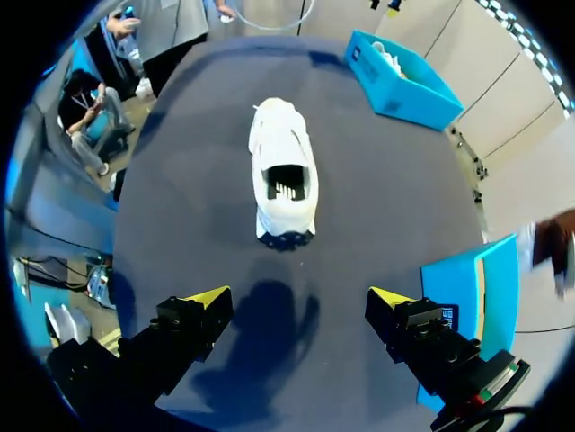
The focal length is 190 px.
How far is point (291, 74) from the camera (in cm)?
43.8
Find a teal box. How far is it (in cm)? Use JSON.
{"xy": [420, 98], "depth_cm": 35.0}
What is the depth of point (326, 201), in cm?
33.8
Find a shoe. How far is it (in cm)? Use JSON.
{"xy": [284, 171], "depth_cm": 29.8}
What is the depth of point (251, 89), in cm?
40.0
